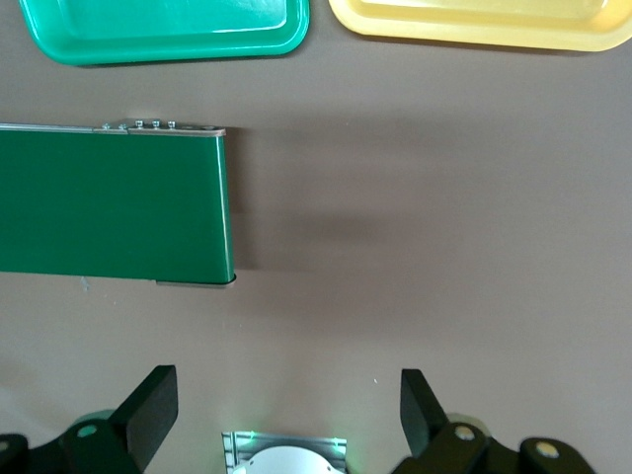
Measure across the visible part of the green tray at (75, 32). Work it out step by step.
True size: about 24.7 cm
Edges: (31, 32), (305, 32)
Size in the image = 305 - 31 = 274 px
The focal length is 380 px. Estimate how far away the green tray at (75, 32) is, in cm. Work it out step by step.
Distance from the camera = focal length * true size / size in the image = 380 * 24.7 / 274 = 34.3 cm
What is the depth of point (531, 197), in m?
0.41
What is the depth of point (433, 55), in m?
0.35
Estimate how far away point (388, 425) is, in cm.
57.8
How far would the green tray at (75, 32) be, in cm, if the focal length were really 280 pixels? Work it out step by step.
Distance from the camera = focal length * true size / size in the image = 280 * 24.7 / 274 = 25.2 cm
